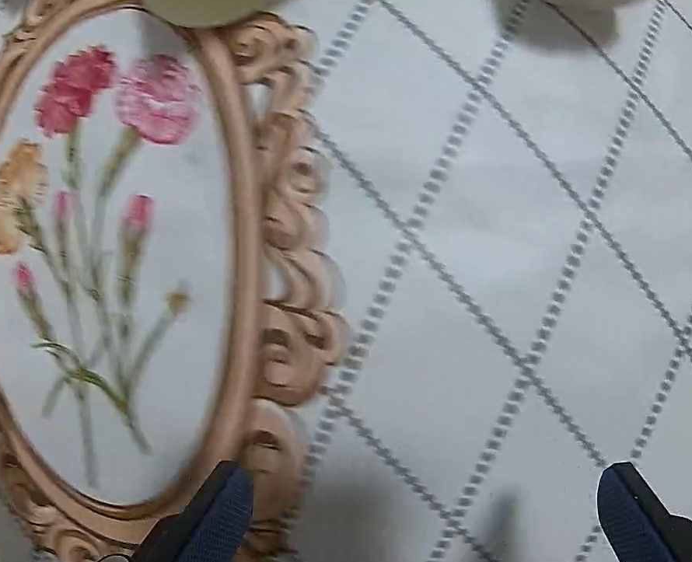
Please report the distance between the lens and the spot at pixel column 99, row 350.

Around 174 mm

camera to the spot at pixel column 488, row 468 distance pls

Around 156 mm

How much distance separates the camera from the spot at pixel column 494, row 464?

Around 156 mm

